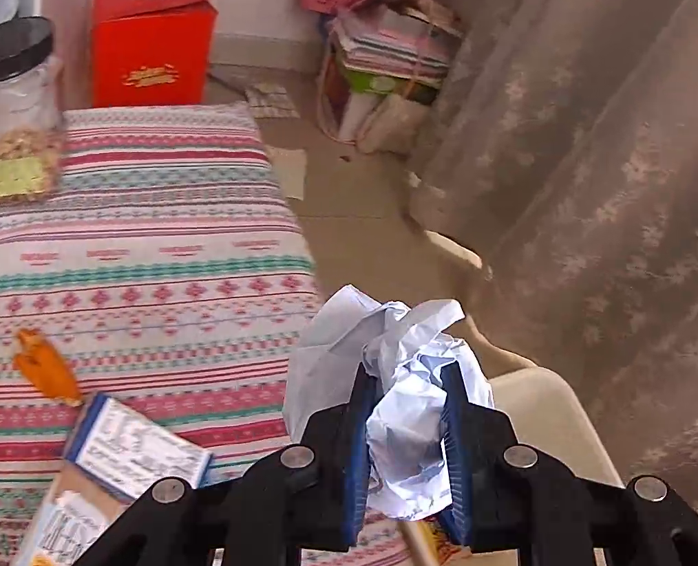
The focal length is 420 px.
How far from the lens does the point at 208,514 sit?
0.069m

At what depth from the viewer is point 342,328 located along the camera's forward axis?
136mm

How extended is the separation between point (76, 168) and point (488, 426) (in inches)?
18.52

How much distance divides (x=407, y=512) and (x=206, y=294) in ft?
0.897

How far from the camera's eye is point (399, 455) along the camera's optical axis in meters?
0.106

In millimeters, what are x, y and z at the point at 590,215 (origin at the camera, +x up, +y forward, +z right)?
(87, 478, 310)

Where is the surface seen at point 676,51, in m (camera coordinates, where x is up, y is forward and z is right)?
(0.267, 0.320, 0.362)

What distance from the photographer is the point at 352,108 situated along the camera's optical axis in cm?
95.0

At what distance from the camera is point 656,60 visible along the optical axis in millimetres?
349

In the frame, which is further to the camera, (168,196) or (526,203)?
(526,203)

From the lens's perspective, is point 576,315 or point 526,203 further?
point 526,203

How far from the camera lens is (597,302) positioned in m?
0.557

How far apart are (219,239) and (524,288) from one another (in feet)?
1.462

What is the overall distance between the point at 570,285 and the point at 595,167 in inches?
7.27

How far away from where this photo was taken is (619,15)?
43.4cm

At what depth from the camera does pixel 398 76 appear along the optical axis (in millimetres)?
847

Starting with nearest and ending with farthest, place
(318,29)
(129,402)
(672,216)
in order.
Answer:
(129,402) → (672,216) → (318,29)

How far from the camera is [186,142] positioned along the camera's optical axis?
17.82 inches

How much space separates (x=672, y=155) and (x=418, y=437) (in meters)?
0.490

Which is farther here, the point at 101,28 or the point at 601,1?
the point at 101,28

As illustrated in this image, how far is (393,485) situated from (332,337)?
5.1 centimetres

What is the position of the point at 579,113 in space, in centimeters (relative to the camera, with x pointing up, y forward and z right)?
(27.4, 56.6, 36.1)

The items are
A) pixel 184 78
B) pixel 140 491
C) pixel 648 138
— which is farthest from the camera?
pixel 184 78
